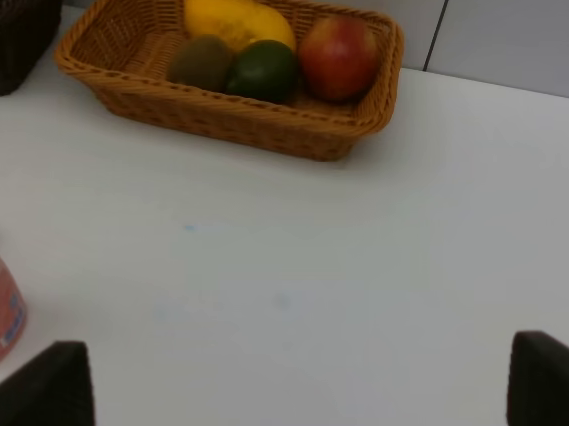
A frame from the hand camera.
### what's the real distance the point at x=117, y=183 to the point at x=508, y=7
Report lengths in centimetres.
42.1

### Give the depth of the point at x=508, y=7 relative to the camera. Report lengths in centimetres.
61.3

### What distance separates the point at x=49, y=95 from the camera? Report lengths in centimetres.
59.4

### Estimate how far from the lens the point at x=207, y=59 is. Report lengths in centimetres.
55.0

### What is the true 3D distance from the point at x=559, y=277 to the point at x=207, y=59? Report lengths in centimetres.
35.5

### So how far away from us is the point at x=150, y=234 in this picture? Report lengths in centimetres.
48.5

### Between the point at x=121, y=257 and the point at x=49, y=95, how far is it? Report lengths in centimetres.
22.2

